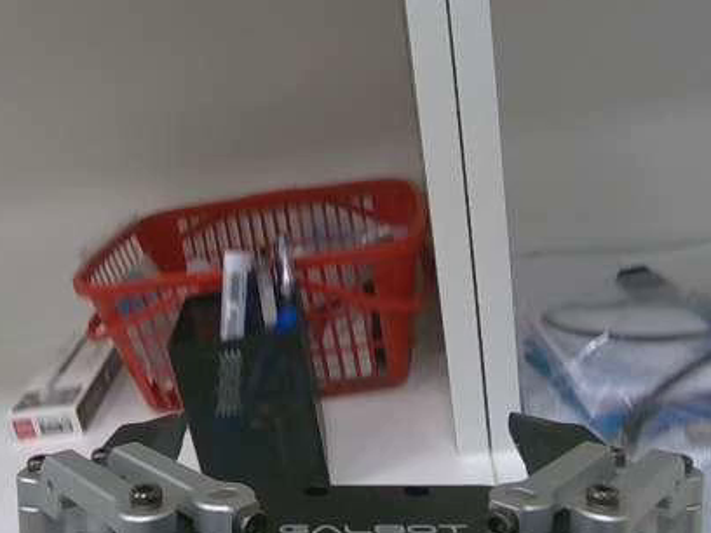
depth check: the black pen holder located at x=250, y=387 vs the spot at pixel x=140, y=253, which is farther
The spot at pixel x=140, y=253.

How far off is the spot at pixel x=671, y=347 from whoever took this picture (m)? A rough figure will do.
Its depth is about 0.40 metres.

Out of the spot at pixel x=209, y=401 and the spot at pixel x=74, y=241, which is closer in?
The nearer one is the spot at pixel x=209, y=401.

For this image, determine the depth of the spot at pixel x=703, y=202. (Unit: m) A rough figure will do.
The spot at pixel x=703, y=202 sits about 0.59 metres away.

